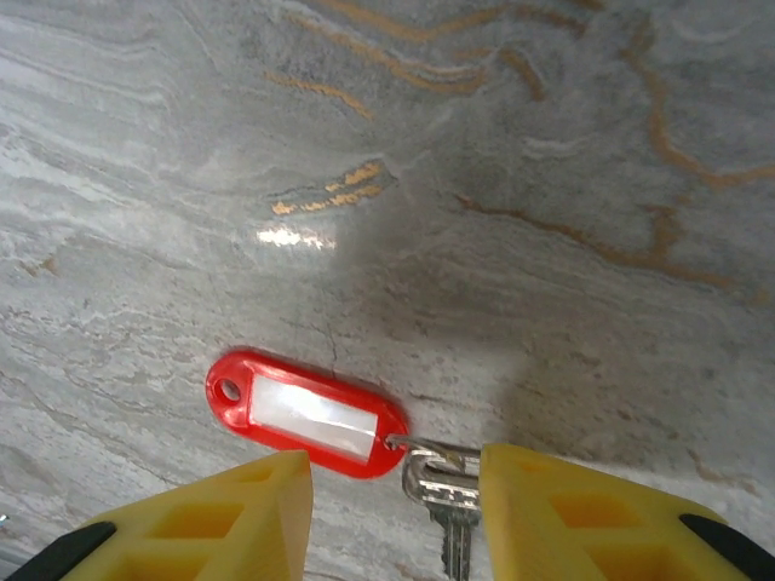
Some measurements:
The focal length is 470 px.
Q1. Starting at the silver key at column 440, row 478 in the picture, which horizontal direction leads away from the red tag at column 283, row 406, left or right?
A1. Right.

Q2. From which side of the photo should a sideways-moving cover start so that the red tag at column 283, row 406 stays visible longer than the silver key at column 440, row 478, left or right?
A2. Right.

